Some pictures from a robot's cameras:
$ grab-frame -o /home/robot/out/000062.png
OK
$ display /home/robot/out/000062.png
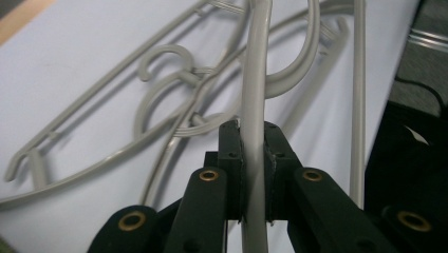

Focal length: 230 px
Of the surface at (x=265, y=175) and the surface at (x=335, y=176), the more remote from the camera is the surface at (x=335, y=176).
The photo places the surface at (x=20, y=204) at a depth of 224 mm.
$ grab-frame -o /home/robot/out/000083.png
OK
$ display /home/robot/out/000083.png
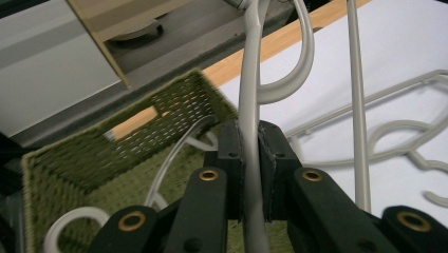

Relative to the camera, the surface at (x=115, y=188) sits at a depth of 368 mm.
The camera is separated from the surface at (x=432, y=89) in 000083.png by 397 mm.
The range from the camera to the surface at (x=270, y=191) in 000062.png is 81 mm.
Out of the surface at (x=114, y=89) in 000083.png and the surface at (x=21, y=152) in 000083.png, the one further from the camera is the surface at (x=114, y=89) in 000083.png.
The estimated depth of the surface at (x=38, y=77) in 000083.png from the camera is 1143 mm.
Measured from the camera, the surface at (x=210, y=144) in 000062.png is 237 mm away.
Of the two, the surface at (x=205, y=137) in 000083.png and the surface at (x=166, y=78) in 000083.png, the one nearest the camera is the surface at (x=205, y=137) in 000083.png.
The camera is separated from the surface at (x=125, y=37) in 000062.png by 318 mm.
